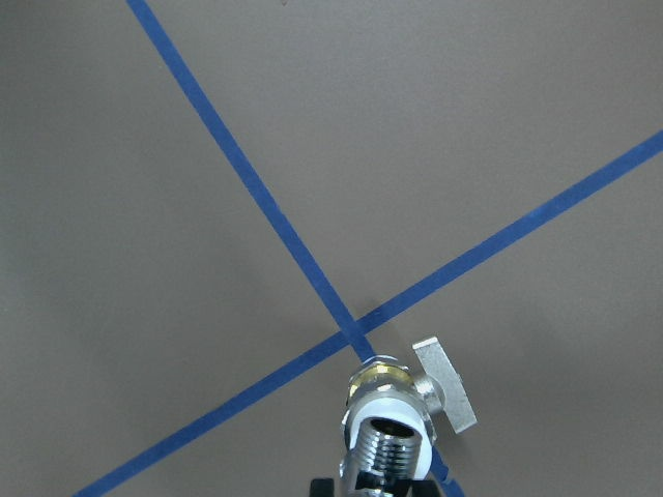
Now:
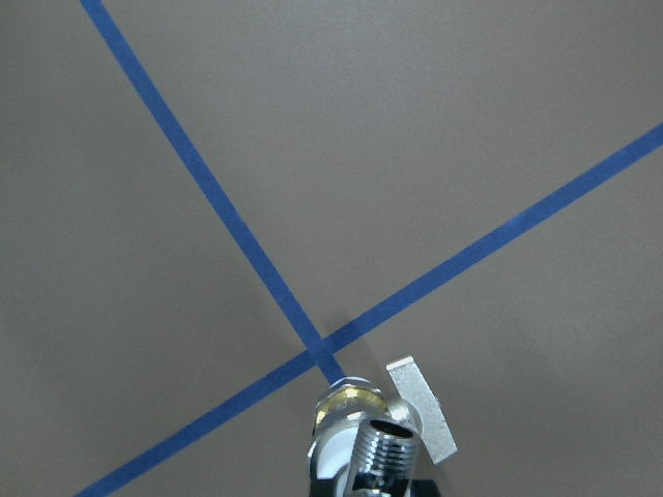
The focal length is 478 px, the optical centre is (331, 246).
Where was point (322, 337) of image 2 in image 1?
[355, 319]
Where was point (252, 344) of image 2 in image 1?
[291, 324]
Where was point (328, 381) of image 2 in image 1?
[360, 359]
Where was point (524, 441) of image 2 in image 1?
[541, 416]
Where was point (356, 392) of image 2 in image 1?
[386, 369]
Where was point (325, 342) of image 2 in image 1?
[358, 324]
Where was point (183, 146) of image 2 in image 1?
[228, 144]
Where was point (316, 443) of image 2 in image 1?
[349, 412]
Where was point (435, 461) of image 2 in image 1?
[457, 431]
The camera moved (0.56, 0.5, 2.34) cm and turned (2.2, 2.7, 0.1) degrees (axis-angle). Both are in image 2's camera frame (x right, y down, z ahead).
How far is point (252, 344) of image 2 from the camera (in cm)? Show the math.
Same point in image 1: (291, 324)
Lens distortion: small
Without the rotation = (291, 324) rotated by (-2.2, -2.7, -0.1) degrees = (268, 344)
Disparity in x = 268 - 252 = 16 px
Pixels from centre = 268 - 331 = -63 px
Depth = (focal length * move right - pixels from centre * move ahead) / disparity = (478 * 0.56 - (-63) * 2.34) / 16 = (267.68 - (-147.42)) / 16 = 415.1 / 16 = 25.9 cm
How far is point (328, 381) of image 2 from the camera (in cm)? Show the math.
Same point in image 1: (360, 359)
Lens distortion: small
Without the rotation = (360, 359) rotated by (-2.2, -2.7, -0.1) degrees = (338, 378)
Disparity in x = 338 - 328 = 10 px
Pixels from centre = 338 - 331 = 7 px
Depth = (focal length * move right - pixels from centre * move ahead) / disparity = (478 * 0.56 - 7 * 2.34) / 10 = (267.68 - 16.38) / 10 = 251.3 / 10 = 25.1 cm
